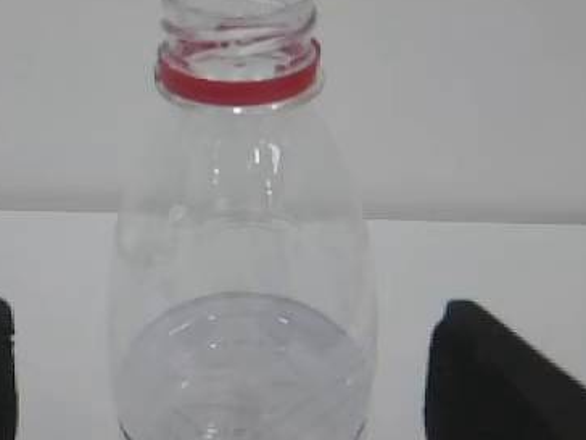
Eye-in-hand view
Along the camera's viewing axis, pixel [583, 95] is 45 centimetres out.
Relative to the camera, pixel [255, 427] sits at a depth of 17 centimetres.
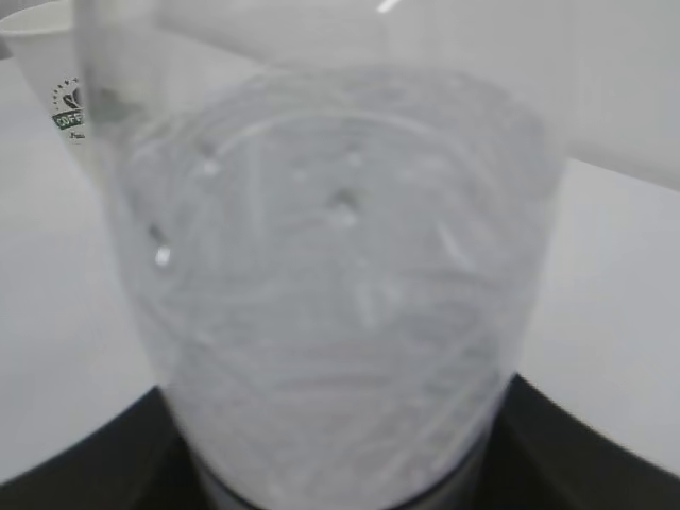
Along the camera's viewing axis, pixel [574, 43] is 33 centimetres out.
Relative to the camera, pixel [599, 309] sits at a depth of 24 centimetres.
